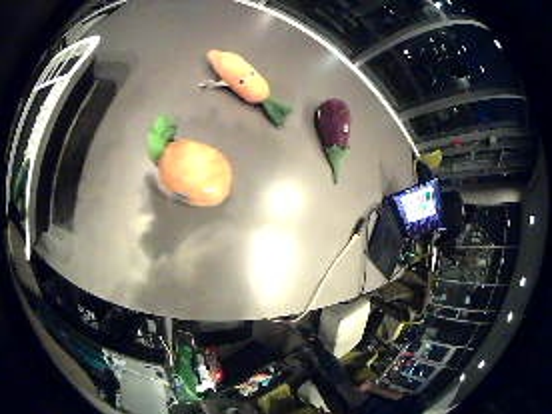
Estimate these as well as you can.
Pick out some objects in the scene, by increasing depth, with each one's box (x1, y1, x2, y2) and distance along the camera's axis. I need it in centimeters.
- orange plush vegetable: [148, 116, 232, 206]; 16.3 cm
- orange plush vegetable: [200, 50, 292, 126]; 21.3 cm
- purple plush eggplant: [316, 98, 352, 184]; 29.9 cm

